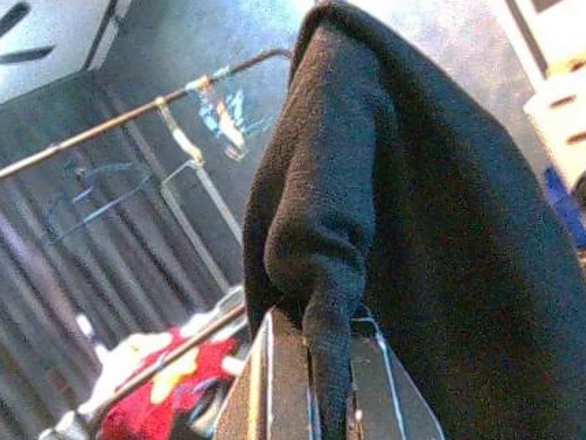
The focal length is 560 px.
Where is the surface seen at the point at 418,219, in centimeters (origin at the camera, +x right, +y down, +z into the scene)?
(2.6, 0.0, 11.6)

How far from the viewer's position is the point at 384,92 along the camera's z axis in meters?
0.12

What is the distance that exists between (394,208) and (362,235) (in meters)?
0.02

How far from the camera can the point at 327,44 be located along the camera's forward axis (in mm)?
117

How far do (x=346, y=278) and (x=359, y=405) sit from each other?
22mm

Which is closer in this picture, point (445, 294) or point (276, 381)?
point (276, 381)

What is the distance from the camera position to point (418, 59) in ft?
0.39

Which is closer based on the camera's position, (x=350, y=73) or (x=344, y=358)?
(x=344, y=358)

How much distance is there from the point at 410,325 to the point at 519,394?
0.077ft

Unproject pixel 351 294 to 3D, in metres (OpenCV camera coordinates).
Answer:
(0.009, 0.012, 0.088)

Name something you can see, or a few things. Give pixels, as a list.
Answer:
- rail [94, 134]

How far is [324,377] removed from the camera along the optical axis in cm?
7.9

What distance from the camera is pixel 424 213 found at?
0.12m

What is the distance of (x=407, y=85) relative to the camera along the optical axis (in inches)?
4.61

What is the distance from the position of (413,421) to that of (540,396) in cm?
3.7

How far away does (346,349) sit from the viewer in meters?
0.08

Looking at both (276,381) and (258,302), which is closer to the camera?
(276,381)

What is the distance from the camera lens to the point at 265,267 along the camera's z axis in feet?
0.36
